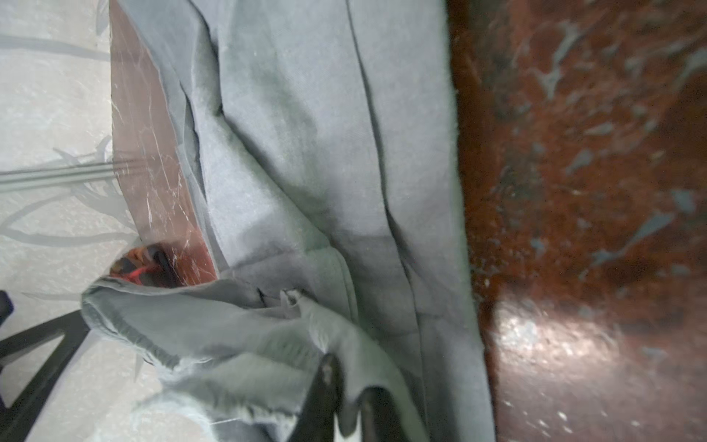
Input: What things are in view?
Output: Grey cloth, shiny brown surface, dark gripper fingers, pale patterned floor, black frame-like object
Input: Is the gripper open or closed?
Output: It looks closed on a fold of cloth.
Input: The surface at [66, 140] — depth, in m? Use a full sentence.
Output: The surface at [66, 140] sits 0.545 m from the camera.
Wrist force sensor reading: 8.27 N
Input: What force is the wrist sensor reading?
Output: 8.27 N
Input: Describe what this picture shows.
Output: A dark gripper at the bottom edge is holding part of a grey cloth that lies across a shiny reddish-brown surface, with a pale patterned floor on the left.
